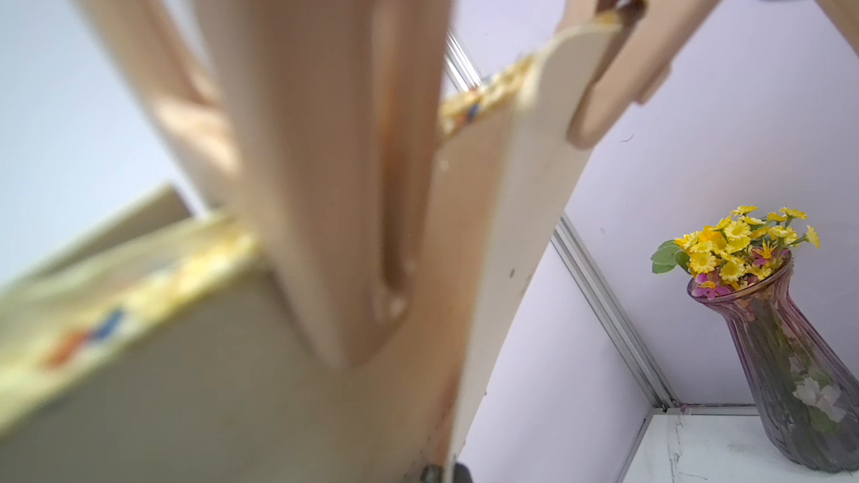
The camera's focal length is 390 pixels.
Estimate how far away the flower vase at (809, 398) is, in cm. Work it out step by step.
Physical size ≈ 20.9 cm
Edges: (744, 288), (852, 470)
Apparent size = √((852 − 744)² + (470 − 288)²) = 212 px
Depth = focal length × physical size ÷ apparent size = 390 × 20.9 ÷ 212 = 38.4 cm
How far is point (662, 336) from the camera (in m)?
0.62
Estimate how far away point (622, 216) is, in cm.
57.2
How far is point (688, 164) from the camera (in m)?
0.49
